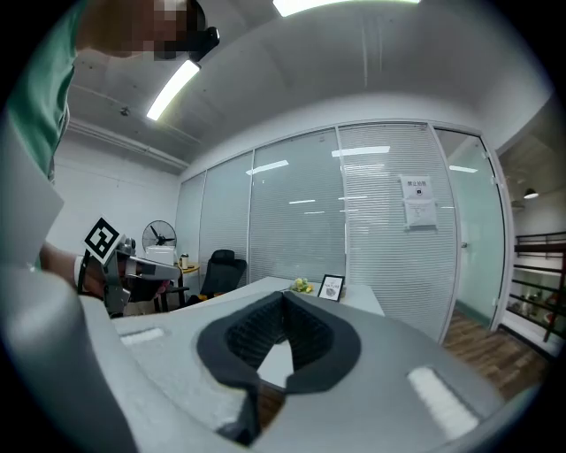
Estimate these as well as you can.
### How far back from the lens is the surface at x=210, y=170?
about 2.14 metres

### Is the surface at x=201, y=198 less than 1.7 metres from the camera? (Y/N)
N

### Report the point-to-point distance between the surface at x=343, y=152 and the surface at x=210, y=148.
about 2.48 metres

